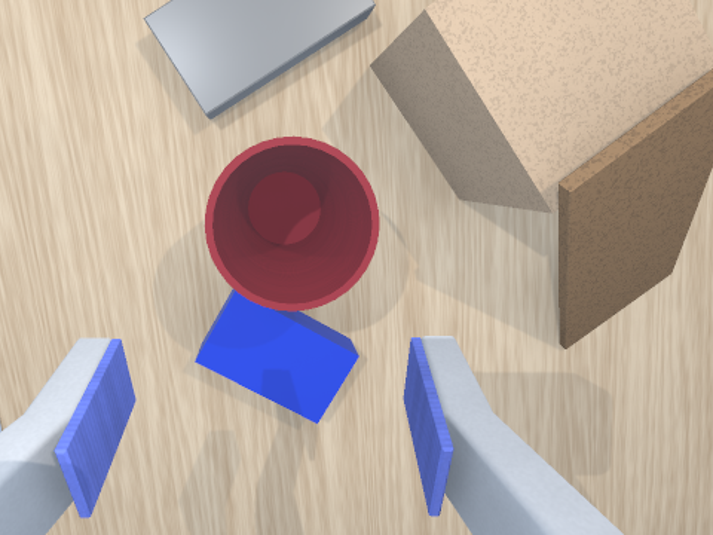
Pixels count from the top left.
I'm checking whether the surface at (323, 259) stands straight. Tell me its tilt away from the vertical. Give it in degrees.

6

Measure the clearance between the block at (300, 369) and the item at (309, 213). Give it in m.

0.02

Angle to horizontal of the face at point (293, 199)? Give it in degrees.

0

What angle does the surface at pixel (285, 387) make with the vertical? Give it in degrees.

90

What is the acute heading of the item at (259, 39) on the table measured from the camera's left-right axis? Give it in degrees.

31

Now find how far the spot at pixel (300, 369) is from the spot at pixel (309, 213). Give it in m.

0.09

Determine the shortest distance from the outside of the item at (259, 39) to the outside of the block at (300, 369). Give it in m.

0.09

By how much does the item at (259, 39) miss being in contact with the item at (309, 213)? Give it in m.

0.04

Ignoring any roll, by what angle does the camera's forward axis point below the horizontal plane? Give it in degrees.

75

